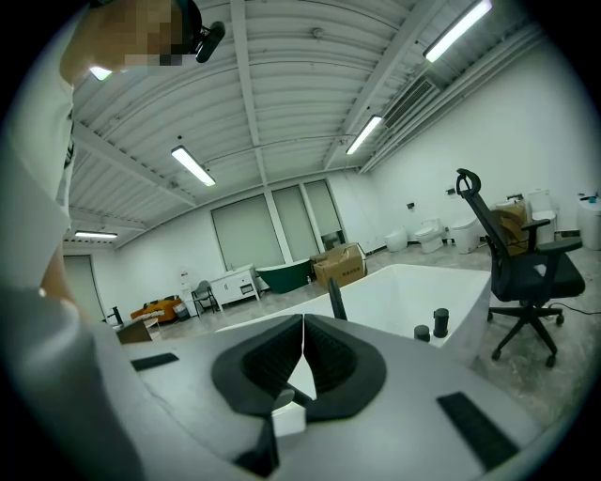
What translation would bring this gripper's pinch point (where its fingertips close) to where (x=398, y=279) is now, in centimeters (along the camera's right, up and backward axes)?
(75.6, -23.7, -85.1)

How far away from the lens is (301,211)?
3898 mm

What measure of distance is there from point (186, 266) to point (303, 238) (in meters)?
3.375

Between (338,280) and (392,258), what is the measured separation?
1.609 metres

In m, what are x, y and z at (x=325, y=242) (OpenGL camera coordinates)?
(0.664, -0.020, -3.990)

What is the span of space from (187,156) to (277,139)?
5.176 feet

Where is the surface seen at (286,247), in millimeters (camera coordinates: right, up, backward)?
(-402, -143, -3727)

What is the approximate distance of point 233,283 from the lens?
3.009 meters

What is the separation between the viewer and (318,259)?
9.873ft

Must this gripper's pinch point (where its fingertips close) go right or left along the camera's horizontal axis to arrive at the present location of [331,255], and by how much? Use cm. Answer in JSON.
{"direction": "right", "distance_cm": 59.7}

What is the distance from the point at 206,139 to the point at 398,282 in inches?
118.31

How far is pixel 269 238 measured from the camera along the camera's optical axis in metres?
3.726

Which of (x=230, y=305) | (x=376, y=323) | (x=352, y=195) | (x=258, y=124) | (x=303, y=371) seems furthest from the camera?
(x=352, y=195)

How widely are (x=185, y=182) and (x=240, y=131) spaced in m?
1.673

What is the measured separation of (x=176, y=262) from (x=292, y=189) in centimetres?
391.2

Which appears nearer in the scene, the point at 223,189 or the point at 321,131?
the point at 321,131

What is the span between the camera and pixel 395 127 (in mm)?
2137

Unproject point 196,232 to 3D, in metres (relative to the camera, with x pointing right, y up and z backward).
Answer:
(-2.862, 0.263, -3.335)

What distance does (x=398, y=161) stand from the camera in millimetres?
2913

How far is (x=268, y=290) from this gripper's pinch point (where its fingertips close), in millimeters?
3657

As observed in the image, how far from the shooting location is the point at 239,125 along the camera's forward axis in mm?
1680

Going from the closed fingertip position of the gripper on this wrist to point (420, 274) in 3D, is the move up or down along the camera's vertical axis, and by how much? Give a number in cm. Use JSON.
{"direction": "down", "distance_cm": 16.8}

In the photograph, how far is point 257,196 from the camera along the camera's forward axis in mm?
3689

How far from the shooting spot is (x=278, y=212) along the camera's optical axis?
3789 mm

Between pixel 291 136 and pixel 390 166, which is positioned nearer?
pixel 291 136

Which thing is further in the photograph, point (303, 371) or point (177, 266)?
point (177, 266)

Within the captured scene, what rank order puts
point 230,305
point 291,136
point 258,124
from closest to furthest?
point 258,124 → point 291,136 → point 230,305
